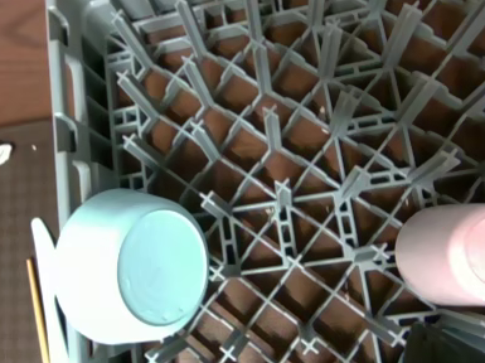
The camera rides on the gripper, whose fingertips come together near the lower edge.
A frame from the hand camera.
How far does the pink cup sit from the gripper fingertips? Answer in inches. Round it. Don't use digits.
eight inches
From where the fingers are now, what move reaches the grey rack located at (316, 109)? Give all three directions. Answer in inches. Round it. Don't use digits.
four inches right; zero inches up; twelve inches forward
